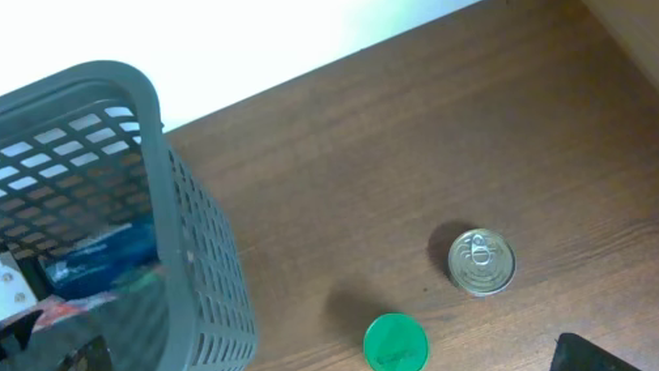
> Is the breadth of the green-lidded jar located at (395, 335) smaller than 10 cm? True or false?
True.
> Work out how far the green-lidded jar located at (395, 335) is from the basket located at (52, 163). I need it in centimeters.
Approximately 39.6 cm.
